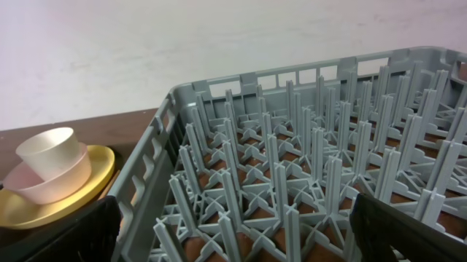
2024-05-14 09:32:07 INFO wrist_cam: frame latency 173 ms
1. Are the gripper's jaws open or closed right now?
Open
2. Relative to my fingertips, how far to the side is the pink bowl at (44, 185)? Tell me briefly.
27.1 cm left.
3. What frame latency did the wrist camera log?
The log gives a frame latency of 173 ms.
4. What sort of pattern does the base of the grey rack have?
It has an open criss-cross lattice with upright pegs rising from it.
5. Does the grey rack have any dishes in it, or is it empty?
It's empty
